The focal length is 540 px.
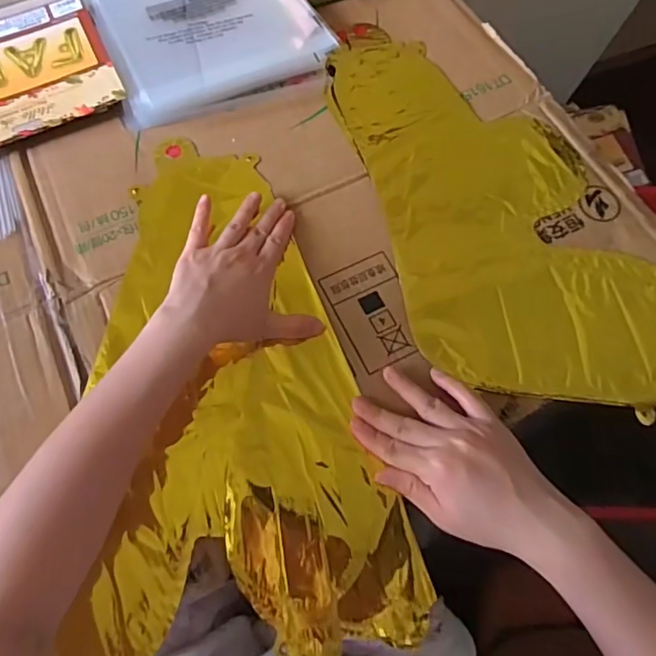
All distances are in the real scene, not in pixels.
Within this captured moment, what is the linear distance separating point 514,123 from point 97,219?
409 mm

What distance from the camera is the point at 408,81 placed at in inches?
21.03

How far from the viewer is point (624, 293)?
0.49 metres

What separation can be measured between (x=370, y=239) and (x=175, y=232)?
0.569 feet

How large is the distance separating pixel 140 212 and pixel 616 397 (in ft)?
1.40

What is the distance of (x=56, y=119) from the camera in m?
0.47

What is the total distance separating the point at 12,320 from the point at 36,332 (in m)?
0.02

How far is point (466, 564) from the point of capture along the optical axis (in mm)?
740

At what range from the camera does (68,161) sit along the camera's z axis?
478 mm

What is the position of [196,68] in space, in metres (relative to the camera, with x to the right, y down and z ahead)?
(-0.132, -0.261, 0.507)

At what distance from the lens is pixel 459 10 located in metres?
0.58

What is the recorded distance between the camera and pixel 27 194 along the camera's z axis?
0.46 metres

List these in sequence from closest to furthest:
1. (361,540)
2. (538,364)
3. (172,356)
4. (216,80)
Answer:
(172,356)
(361,540)
(538,364)
(216,80)

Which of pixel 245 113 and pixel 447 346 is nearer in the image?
pixel 447 346

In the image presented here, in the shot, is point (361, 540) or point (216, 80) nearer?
point (361, 540)

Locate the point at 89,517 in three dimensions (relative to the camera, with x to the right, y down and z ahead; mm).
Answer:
(-144, 112, 332)

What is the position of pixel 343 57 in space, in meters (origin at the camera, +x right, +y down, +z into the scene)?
(0.016, -0.282, 0.536)

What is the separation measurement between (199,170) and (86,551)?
319 millimetres

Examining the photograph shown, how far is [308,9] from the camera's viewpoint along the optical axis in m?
0.54

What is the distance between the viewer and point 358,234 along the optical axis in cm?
48.5

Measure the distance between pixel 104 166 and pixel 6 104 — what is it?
0.388ft

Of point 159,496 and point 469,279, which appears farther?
point 469,279

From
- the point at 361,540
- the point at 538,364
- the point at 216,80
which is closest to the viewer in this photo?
the point at 361,540
